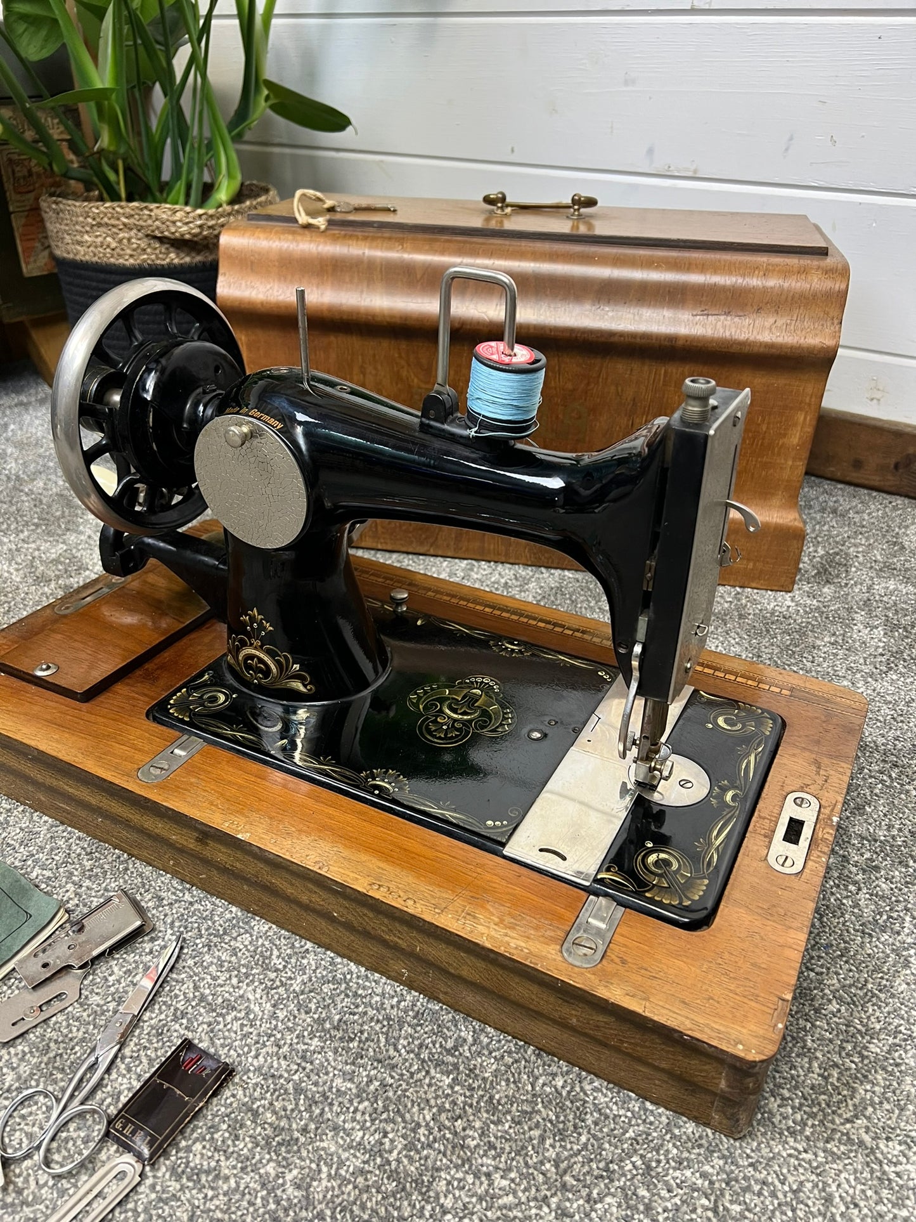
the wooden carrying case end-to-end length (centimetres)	43.7
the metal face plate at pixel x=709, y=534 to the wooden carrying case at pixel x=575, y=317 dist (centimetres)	36.3
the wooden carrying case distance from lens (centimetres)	95.9
